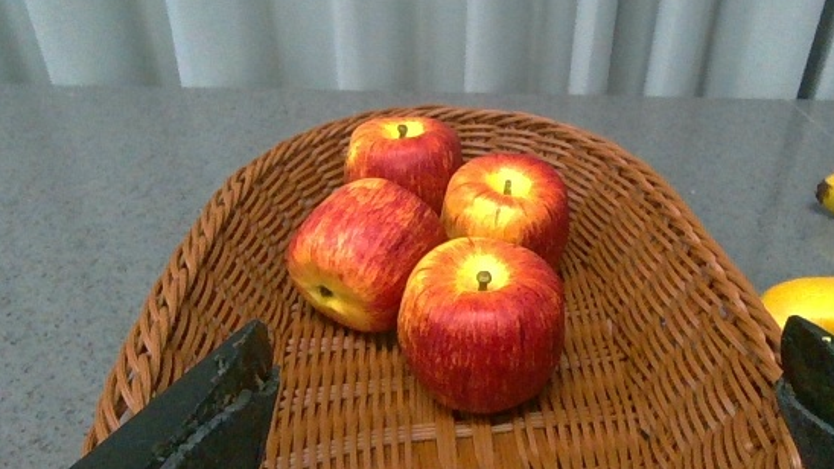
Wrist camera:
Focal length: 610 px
object width one of the apples:
67 millimetres
depth at the apples:
226 millimetres
